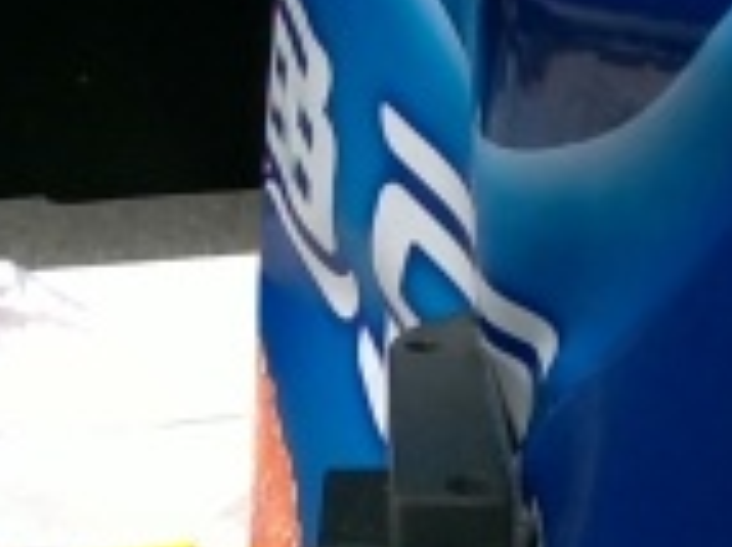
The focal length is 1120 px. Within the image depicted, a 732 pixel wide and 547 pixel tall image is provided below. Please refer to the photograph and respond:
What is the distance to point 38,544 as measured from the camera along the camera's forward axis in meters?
0.282

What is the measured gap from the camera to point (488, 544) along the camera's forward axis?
0.255ft

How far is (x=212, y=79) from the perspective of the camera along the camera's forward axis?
109.2 centimetres

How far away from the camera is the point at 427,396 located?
0.090 metres

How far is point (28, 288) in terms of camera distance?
0.303 m

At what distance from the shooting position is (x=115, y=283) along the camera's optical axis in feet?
1.407

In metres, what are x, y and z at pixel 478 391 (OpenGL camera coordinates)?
(0.009, -0.010, -0.090)

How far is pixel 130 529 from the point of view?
280 mm

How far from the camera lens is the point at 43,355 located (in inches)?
11.74

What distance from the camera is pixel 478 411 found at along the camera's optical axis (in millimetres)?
88

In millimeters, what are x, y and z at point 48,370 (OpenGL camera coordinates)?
(-83, -26, -296)
